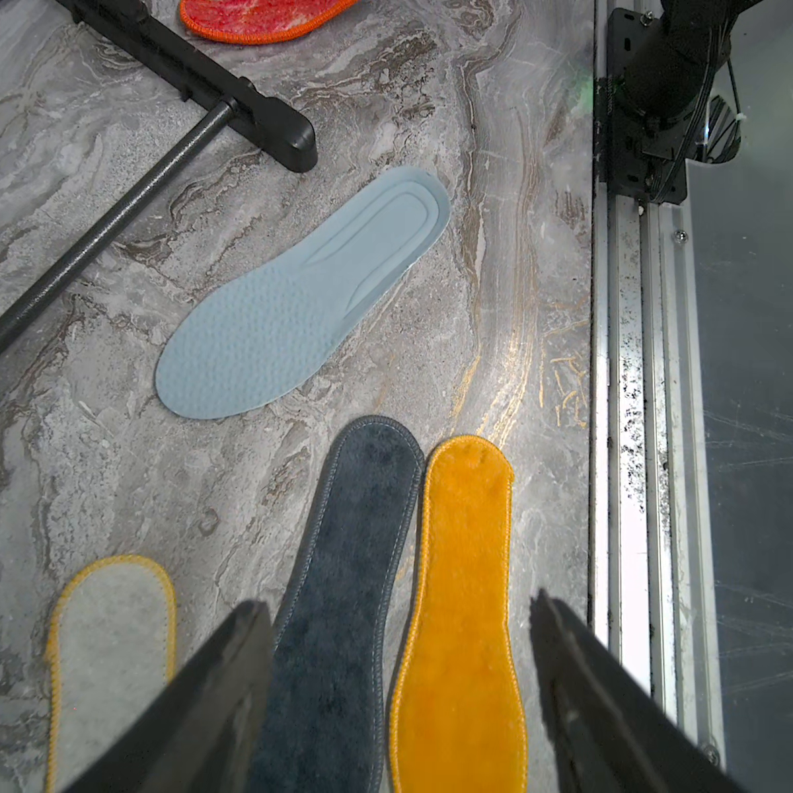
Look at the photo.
1. does the gripper need to shift left to line up with the navy insole located at 337,619
Yes.
2. Approach-axis distance from fingertips to the navy insole located at 337,619, please. A rough figure will do.
110 mm.
3. Along the approach vector, what's the offset from the TCP to the orange insole located at 462,603? A rough figure will do.
123 mm.
4. Is the orange insole located at 462,603 on the gripper's right or left side?
Right.
